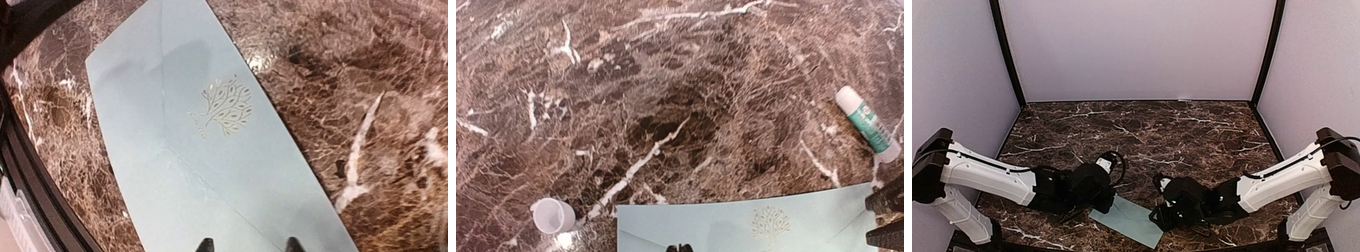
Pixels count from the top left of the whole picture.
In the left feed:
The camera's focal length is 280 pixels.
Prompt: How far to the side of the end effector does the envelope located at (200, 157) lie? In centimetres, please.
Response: 2.6 centimetres to the left

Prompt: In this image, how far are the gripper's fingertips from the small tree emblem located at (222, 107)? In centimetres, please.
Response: 7.5 centimetres

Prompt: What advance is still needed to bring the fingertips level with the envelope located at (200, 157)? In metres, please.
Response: 0.056 metres

